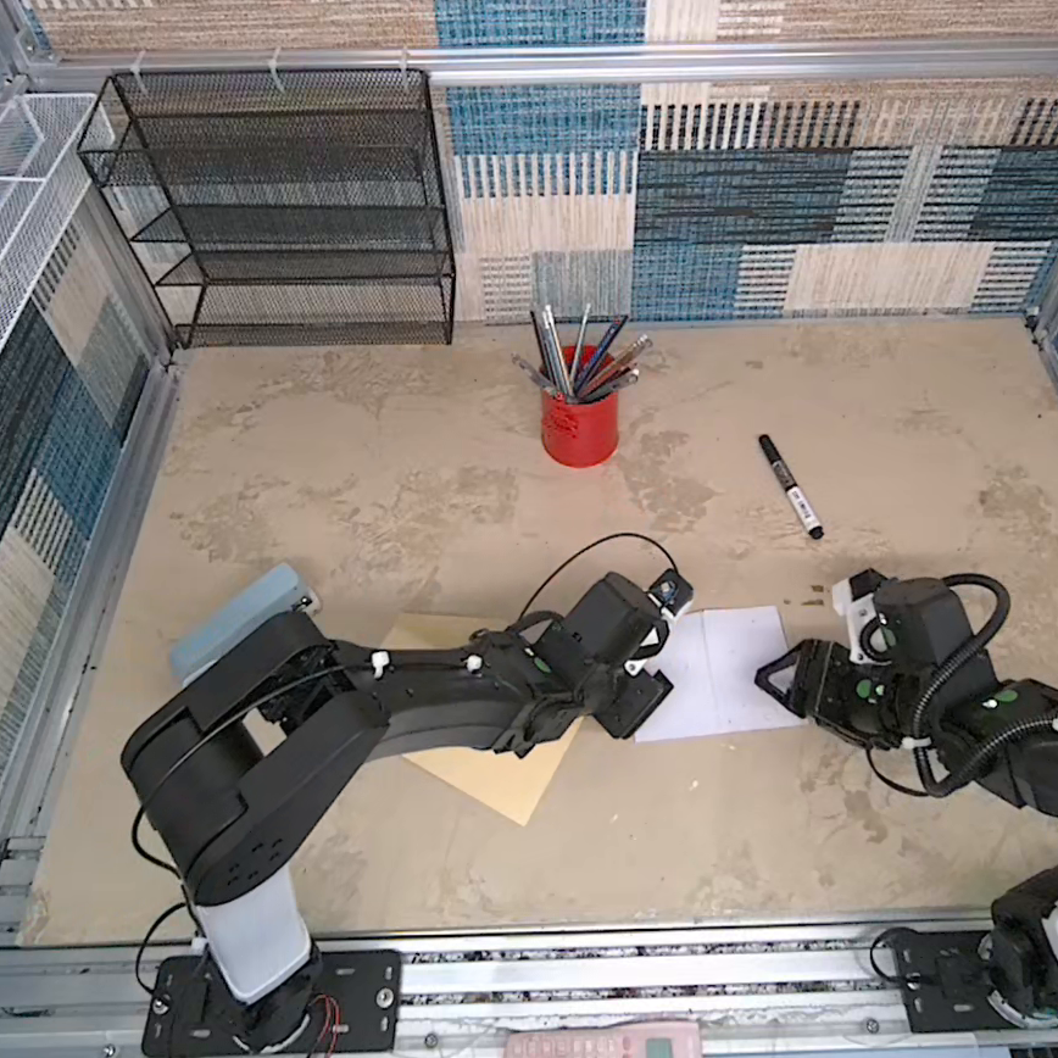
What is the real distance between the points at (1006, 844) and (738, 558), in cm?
35.7
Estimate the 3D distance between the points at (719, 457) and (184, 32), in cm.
73.4
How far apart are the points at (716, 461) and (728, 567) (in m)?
0.145
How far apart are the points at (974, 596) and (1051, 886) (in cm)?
34.9
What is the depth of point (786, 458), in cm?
109.2
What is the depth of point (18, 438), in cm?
95.3
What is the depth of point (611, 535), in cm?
87.9
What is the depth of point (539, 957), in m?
0.780
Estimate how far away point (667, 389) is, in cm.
116.9
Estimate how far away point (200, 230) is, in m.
1.126
